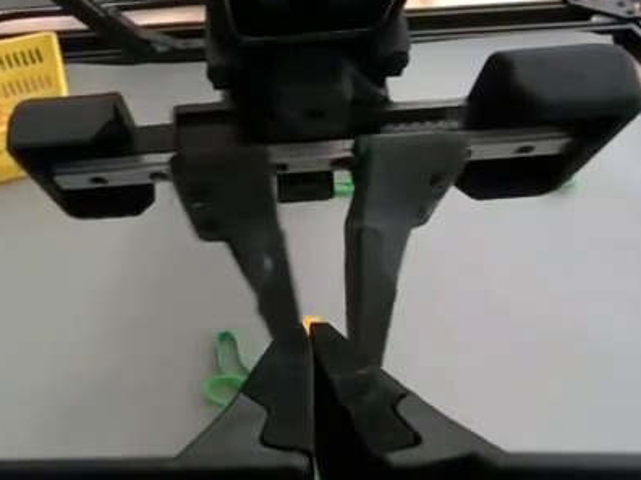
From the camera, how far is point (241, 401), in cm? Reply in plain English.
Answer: Point (241, 401) has a depth from the camera of 7.0 centimeters.
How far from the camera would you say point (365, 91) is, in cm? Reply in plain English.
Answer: Point (365, 91) has a depth from the camera of 17.2 centimeters.
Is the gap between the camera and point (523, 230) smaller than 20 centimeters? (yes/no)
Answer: No
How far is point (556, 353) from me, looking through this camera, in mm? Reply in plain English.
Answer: Point (556, 353) has a depth from the camera of 330 millimeters.
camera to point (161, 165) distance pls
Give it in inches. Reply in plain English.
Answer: The distance from the camera to point (161, 165) is 6.7 inches.
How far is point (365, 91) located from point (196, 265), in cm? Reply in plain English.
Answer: In the real scene, point (365, 91) and point (196, 265) are separated by 22.5 centimeters, point to point.
